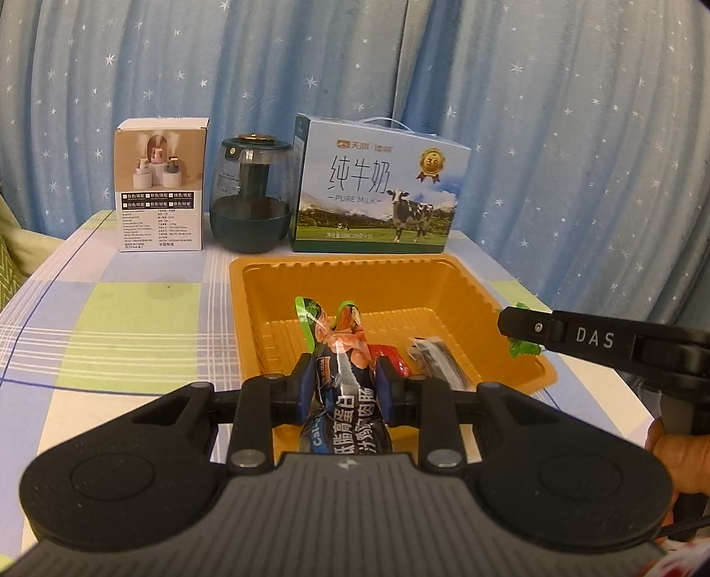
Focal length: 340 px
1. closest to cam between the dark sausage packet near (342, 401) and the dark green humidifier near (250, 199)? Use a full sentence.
Weighing the dark sausage packet near (342, 401) against the dark green humidifier near (250, 199) for camera distance, the nearer is the dark sausage packet.
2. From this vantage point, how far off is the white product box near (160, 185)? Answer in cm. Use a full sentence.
The camera is separated from the white product box near (160, 185) by 38.8 cm.
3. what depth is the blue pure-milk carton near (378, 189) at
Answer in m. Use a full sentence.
The estimated depth of the blue pure-milk carton near (378, 189) from the camera is 0.497 m.
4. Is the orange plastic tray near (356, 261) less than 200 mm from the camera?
nope
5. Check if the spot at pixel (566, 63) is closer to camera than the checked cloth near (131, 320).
nope
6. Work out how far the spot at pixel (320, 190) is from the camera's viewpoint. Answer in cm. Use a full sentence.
The spot at pixel (320, 190) is at a depth of 47.1 cm.
